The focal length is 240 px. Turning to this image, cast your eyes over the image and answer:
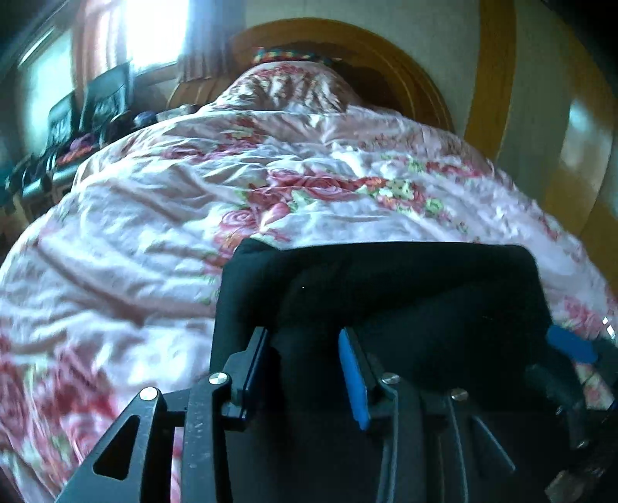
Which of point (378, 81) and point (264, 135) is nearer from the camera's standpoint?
point (264, 135)

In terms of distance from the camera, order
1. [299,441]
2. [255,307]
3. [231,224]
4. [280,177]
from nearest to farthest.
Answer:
[299,441] → [255,307] → [231,224] → [280,177]

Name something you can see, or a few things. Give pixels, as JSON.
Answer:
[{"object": "wooden wall panel", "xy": [498, 77]}]

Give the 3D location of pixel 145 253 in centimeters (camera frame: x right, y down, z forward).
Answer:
(-16.2, -1.7, 20.6)

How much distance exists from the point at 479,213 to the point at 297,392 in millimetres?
414

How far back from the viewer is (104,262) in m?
0.178

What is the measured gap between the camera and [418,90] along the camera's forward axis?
127.4cm

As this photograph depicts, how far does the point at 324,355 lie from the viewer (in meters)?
0.117

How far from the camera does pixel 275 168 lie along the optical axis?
0.358 m

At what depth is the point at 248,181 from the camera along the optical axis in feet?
1.044

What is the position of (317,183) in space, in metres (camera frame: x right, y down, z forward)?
(0.021, -0.128, 0.337)

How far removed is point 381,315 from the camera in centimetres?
13.4

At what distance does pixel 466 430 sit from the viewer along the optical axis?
47 mm

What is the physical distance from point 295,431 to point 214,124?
59.1 centimetres

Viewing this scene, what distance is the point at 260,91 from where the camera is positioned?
3.011ft

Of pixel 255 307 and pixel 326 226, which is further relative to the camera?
pixel 326 226

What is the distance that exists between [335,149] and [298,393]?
0.506m

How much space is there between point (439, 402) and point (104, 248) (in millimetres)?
301
